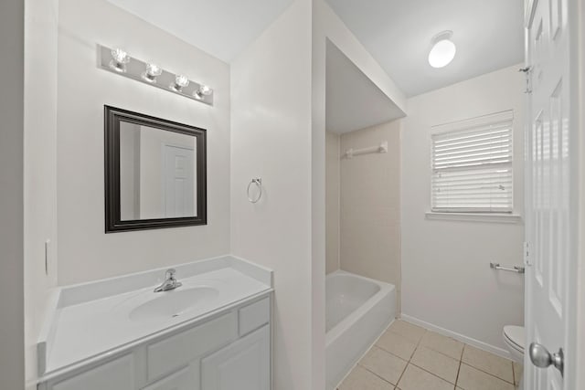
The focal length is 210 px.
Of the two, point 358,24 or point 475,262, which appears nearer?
point 358,24

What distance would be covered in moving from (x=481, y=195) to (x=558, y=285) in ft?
5.57

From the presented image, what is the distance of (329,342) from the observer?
150 centimetres

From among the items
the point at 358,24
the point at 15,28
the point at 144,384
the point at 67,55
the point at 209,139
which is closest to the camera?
the point at 15,28

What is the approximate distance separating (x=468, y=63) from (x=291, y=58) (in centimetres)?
158

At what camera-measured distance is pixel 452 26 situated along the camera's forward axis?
138 centimetres

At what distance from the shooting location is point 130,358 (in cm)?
87

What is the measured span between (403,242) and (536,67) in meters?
1.89

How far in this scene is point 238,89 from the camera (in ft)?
5.64

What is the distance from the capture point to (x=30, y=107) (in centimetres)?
63

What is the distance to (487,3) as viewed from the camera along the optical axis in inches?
47.7

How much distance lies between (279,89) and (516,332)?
2467 millimetres

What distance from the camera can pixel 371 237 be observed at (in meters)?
2.63

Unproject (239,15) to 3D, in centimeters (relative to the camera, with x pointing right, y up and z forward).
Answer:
(-34, 118, 135)

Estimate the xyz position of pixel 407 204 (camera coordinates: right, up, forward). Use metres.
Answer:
(1.30, -0.10, 2.33)

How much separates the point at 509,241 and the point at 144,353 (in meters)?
2.66

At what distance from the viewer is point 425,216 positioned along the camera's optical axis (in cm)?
220

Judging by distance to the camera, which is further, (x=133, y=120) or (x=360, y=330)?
(x=360, y=330)

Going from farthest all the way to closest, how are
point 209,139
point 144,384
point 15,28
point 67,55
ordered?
point 209,139, point 67,55, point 144,384, point 15,28

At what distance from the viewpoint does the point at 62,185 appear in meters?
1.10

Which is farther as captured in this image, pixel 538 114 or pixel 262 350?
pixel 262 350

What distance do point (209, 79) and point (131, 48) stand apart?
513 millimetres

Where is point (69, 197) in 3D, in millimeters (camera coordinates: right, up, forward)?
(-1218, -15, 1121)
